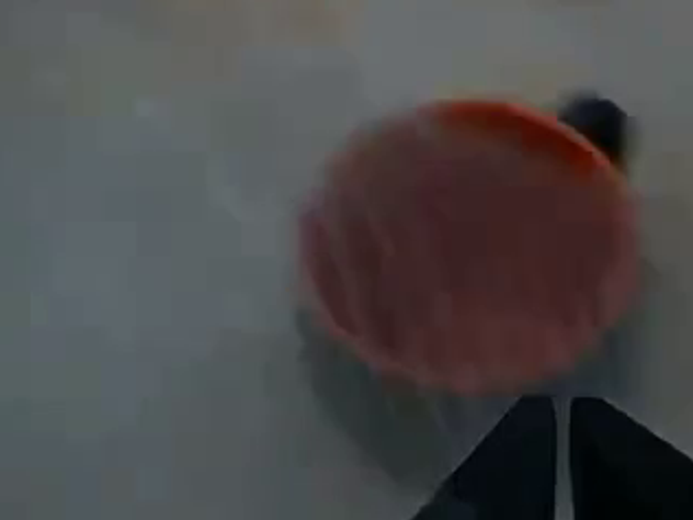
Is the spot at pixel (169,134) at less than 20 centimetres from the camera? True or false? False.
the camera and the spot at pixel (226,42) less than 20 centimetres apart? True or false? False.
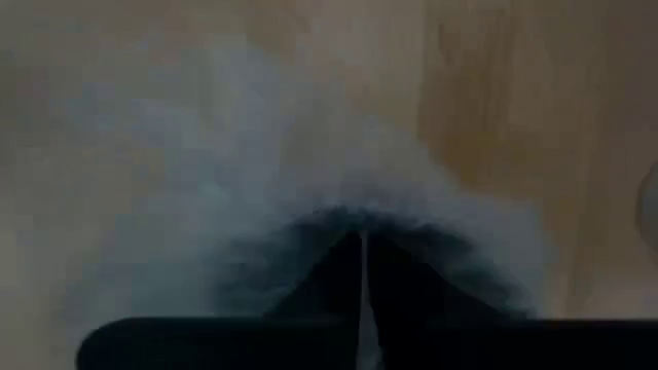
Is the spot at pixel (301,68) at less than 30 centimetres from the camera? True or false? True.
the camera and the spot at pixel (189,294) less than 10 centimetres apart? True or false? False.
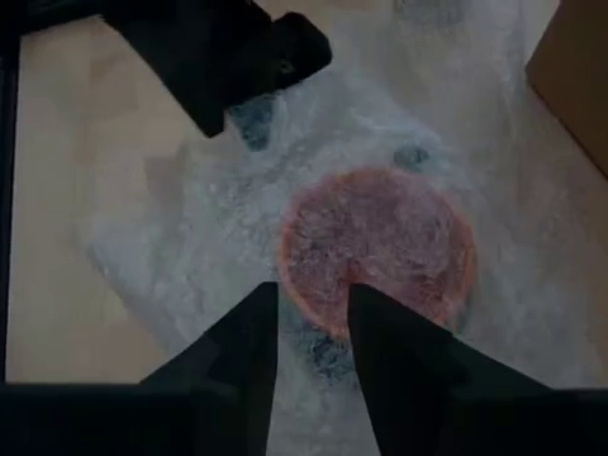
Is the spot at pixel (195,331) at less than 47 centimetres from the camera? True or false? True.
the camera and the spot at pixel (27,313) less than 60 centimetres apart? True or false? True.
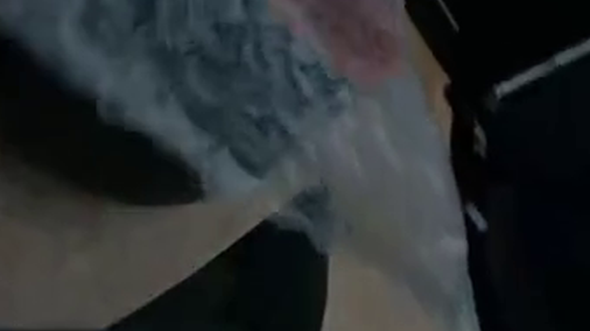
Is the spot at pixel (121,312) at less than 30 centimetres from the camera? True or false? True.
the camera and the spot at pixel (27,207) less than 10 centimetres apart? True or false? False.
